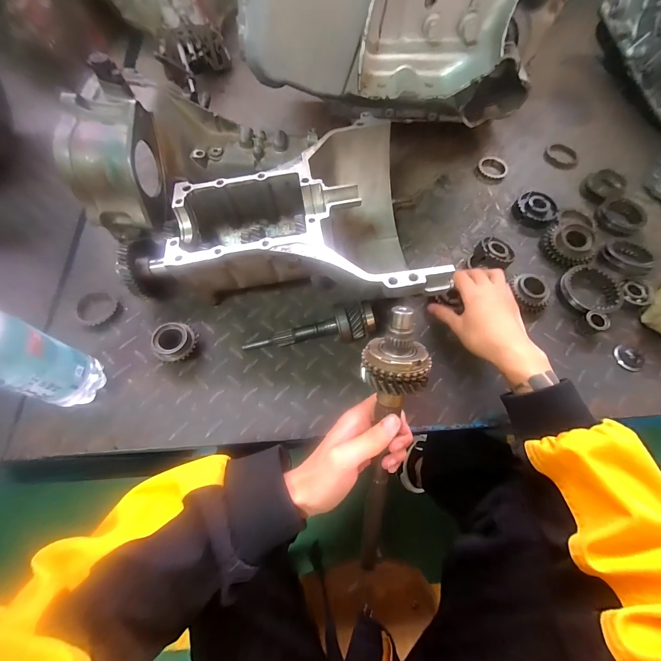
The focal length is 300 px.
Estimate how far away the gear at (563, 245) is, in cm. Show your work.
Endpoints: (539, 244), (595, 244)
Real size ≈ 8.8 cm
Size in pixels = 595 − 539 = 56 px
Distance from the camera = focal length × real size / size in pixels = 300 × 8.8 / 56 = 47.1 cm
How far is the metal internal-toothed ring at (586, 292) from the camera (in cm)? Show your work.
Endpoints: (557, 289), (620, 289)
Real size ≈ 9.3 cm
Size in pixels = 620 − 557 = 63 px
Distance from the camera = focal length × real size / size in pixels = 300 × 9.3 / 63 = 44.3 cm
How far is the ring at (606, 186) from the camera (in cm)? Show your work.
Endpoints: (581, 194), (624, 177)
Real size ≈ 8.1 cm
Size in pixels = √((624 − 581)² + (194 − 177)²) = 46 px
Distance from the camera = focal length × real size / size in pixels = 300 × 8.1 / 46 = 52.8 cm
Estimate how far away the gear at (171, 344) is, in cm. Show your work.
Endpoints: (150, 342), (197, 342)
Real size ≈ 5.8 cm
Size in pixels = 197 − 150 = 47 px
Distance from the camera = focal length × real size / size in pixels = 300 × 5.8 / 47 = 37.0 cm
